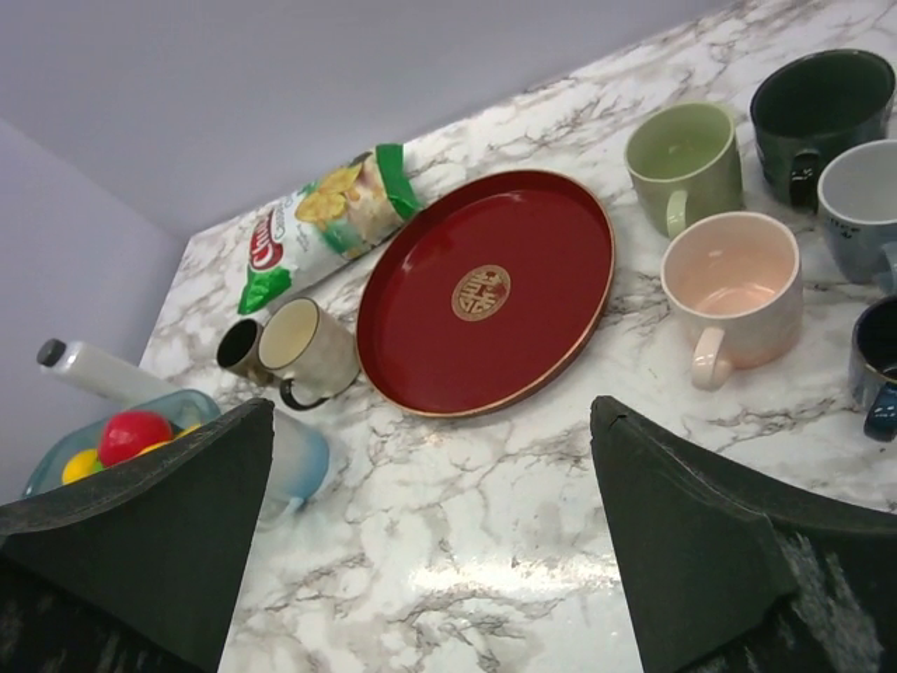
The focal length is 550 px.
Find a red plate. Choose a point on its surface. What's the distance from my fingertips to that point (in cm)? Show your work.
Where the fingertips would meet: pixel (429, 412), depth ≈ 14.9 cm
Red plate: pixel (484, 297), depth ≈ 58.8 cm
Ahead = object depth − fingertip depth = 58.8 − 14.9 = 43.9 cm
Right of the fingertips ≈ 4.0 cm
Down from the fingertips ≈ -6.4 cm
Distance = √(ahead² + right² + down²) = √(43.9² + 4.0² + (-6.4)²) = 44.5 cm
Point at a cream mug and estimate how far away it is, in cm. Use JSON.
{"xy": [306, 347], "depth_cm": 56.8}
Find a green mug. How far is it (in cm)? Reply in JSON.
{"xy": [823, 105], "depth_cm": 42.5}
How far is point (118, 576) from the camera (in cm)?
8.0
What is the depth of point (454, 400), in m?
0.541
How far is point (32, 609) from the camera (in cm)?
6.4
